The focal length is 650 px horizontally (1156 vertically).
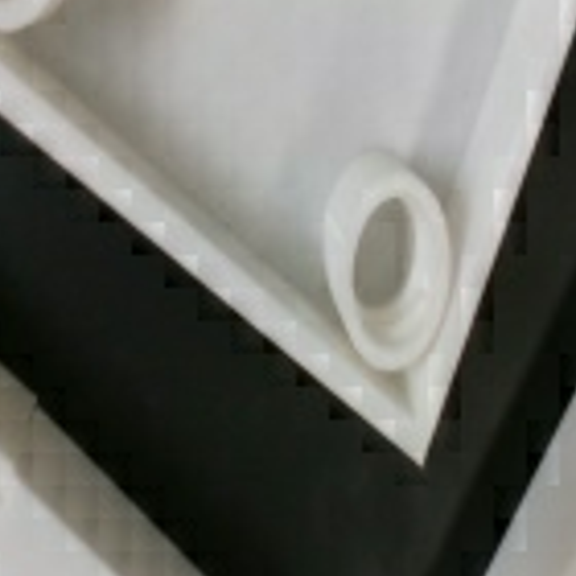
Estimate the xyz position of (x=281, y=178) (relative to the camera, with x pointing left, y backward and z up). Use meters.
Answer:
(0.002, -0.200, 0.019)

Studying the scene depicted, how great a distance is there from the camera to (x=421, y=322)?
0.612 feet

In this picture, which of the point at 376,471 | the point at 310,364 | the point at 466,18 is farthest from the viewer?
the point at 376,471

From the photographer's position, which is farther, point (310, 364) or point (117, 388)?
point (117, 388)

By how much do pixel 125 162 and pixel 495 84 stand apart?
0.364ft

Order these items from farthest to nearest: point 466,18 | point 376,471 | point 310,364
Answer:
point 376,471, point 466,18, point 310,364

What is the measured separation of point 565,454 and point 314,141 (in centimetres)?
10.7

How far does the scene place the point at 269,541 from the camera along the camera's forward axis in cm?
21.8

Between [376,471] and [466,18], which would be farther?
[376,471]

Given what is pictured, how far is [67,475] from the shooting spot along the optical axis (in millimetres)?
192

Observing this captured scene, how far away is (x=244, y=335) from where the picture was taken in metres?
0.206

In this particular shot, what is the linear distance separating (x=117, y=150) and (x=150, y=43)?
2.2cm

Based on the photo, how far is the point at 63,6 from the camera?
0.183 meters

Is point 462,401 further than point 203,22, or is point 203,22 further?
point 462,401

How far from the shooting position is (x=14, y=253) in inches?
7.57

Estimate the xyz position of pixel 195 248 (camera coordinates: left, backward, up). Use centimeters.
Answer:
(2.4, -17.1, 0.6)

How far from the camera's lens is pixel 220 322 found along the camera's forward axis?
0.204 meters

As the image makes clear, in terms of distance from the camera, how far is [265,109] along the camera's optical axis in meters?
0.196

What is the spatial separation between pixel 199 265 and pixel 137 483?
5.9cm

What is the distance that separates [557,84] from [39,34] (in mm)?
157

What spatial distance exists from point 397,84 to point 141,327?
0.089 metres

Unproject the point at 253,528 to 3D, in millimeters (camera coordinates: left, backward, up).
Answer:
(12, -217, -46)

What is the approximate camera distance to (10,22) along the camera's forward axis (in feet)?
0.513
